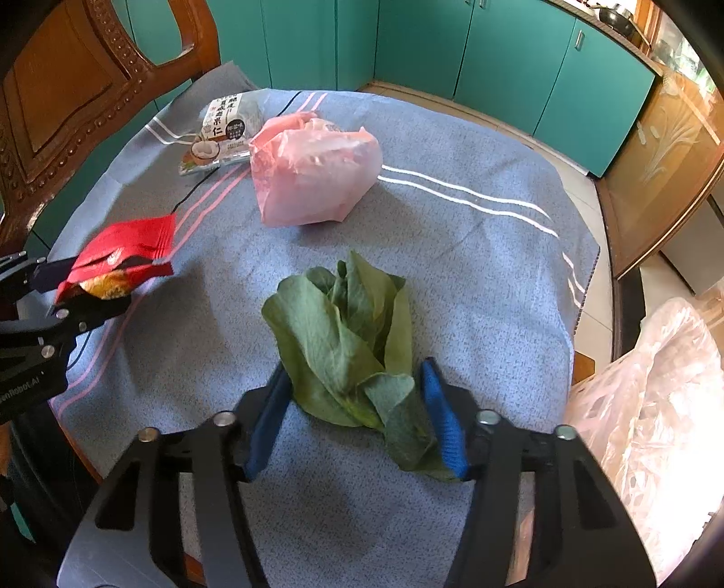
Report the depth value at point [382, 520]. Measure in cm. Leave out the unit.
9.0
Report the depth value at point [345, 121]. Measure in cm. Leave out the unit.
21.3
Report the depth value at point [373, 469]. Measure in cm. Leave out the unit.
10.2
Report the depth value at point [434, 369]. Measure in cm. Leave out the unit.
10.8
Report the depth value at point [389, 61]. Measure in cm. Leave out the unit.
101.0
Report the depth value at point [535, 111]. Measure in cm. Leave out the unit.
87.5
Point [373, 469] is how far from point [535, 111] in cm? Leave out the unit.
144.2
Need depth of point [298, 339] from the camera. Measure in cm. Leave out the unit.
10.3
